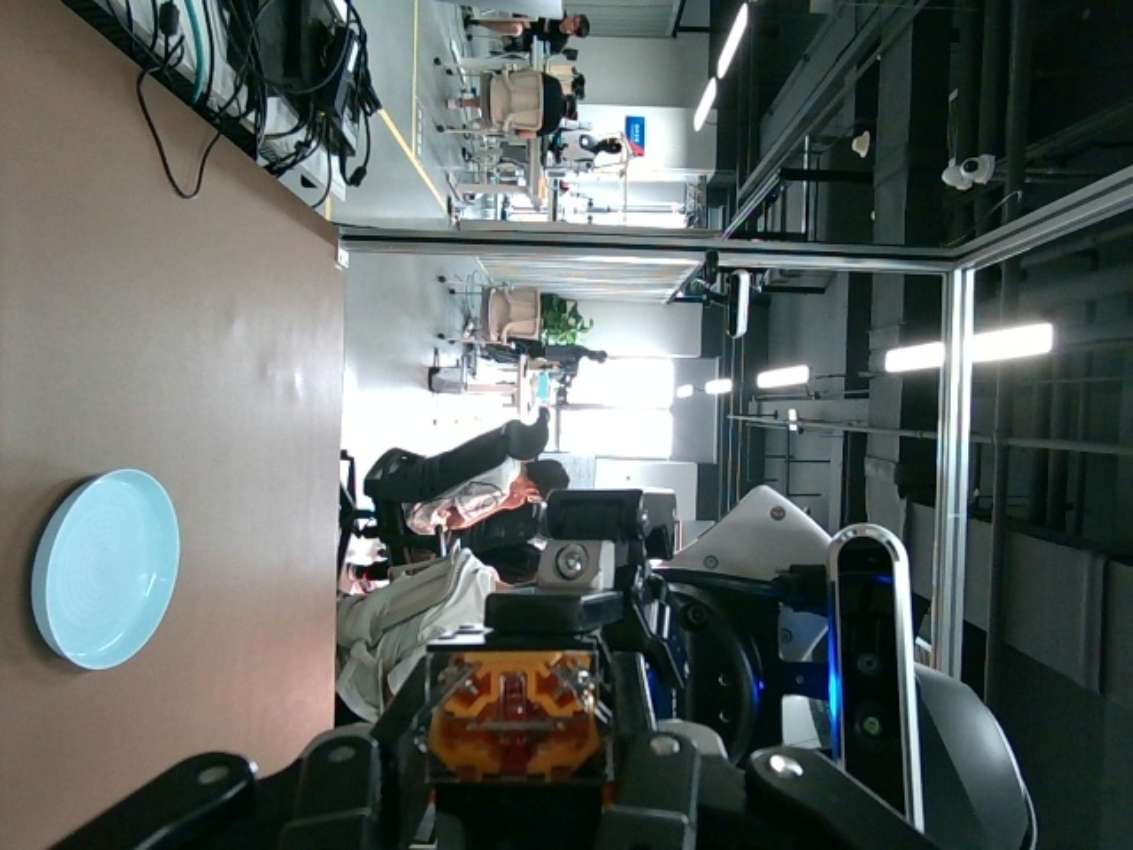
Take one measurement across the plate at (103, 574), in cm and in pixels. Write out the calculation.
Real size ≈ 17.6 cm
Edges: (74, 661), (138, 471)
Apparent size = √((138 - 74)² + (661 - 471)²) = 200 px
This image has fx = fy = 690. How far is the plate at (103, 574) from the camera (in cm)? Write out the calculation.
Depth = focal length · real size / apparent size = 690 · 17.6 / 200 = 60.7 cm
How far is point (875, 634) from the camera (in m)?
0.24
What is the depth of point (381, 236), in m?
1.22
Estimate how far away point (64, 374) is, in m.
0.59
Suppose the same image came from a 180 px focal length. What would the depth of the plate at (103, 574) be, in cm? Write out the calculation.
Depth = focal length · real size / apparent size = 180 · 17.6 / 200 = 15.8 cm
